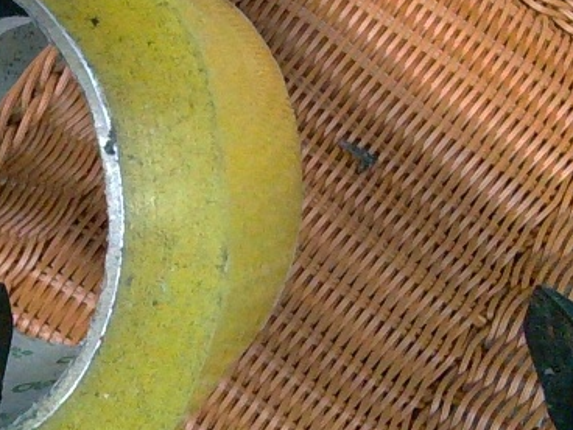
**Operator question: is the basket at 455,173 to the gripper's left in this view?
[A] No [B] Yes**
[A]

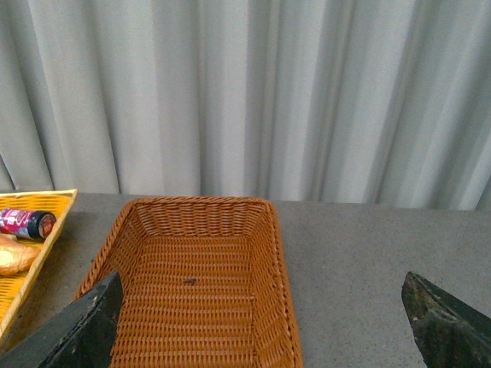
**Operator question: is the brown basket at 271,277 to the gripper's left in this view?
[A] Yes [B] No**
[B]

